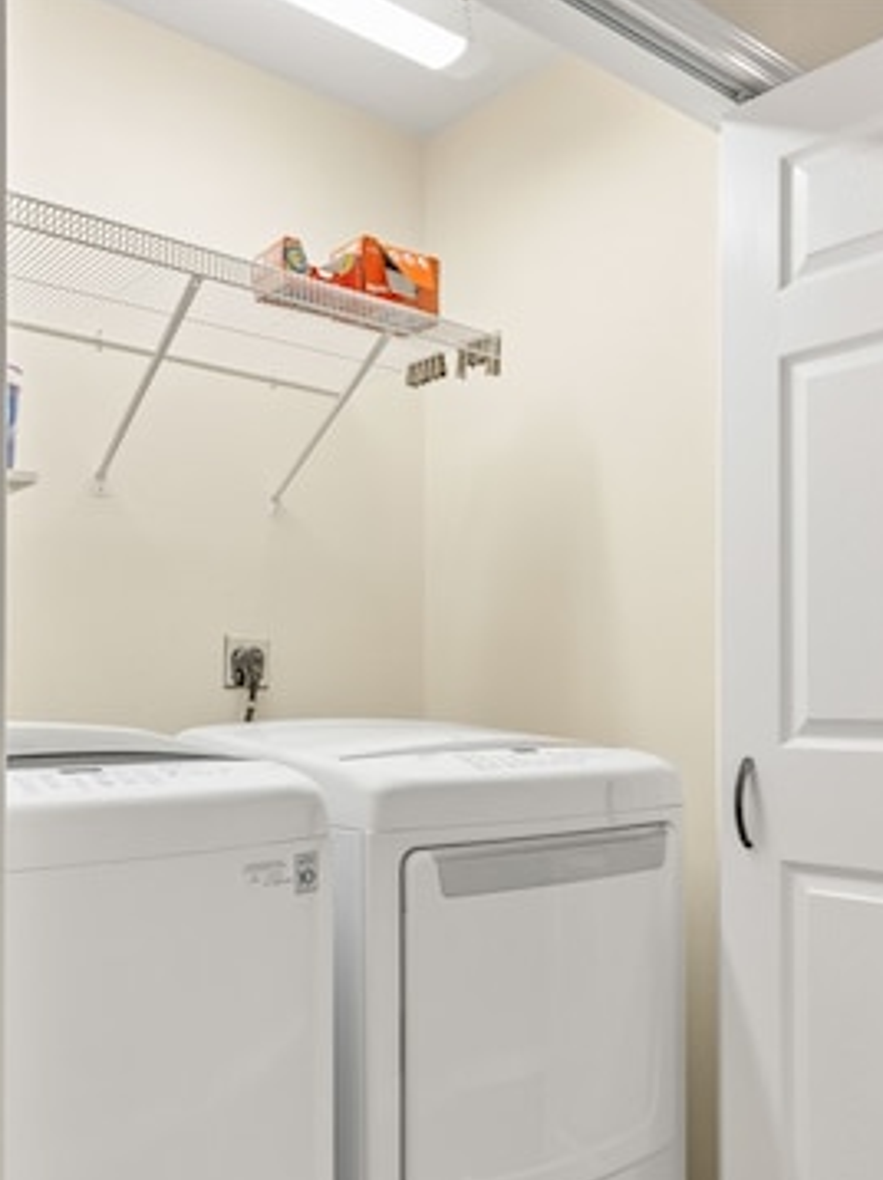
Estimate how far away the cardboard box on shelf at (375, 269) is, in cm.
215.2
